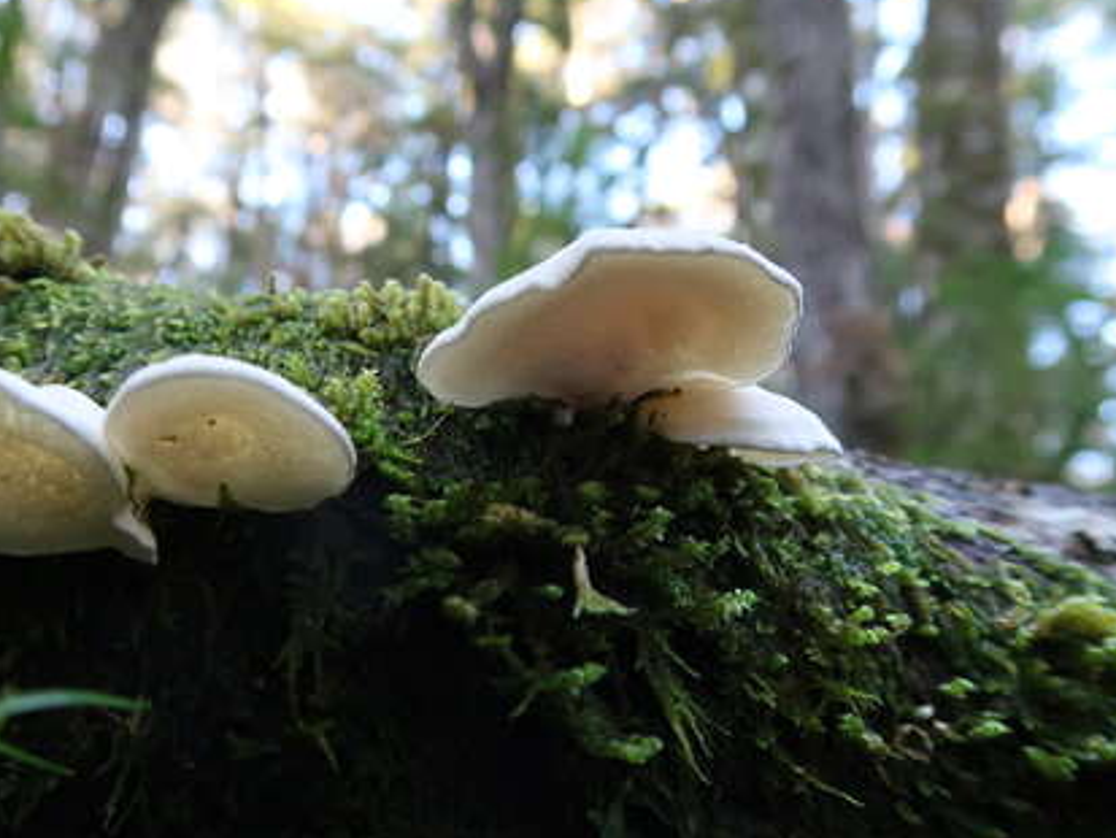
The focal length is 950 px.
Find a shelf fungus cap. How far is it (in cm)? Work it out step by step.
Pixel: (620, 323)
Edge pixels: (420, 358), (801, 290)
Span in the image = √((801 - 420)² + (358 - 290)²) = 387 px
True span ≈ 7.0 cm
Distance from the camera = focal length × true span / span in the image = 950 × 7.0 / 387 = 17.2 cm
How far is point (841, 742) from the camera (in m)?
0.177
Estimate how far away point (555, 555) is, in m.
0.175
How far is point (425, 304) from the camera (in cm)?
22.1
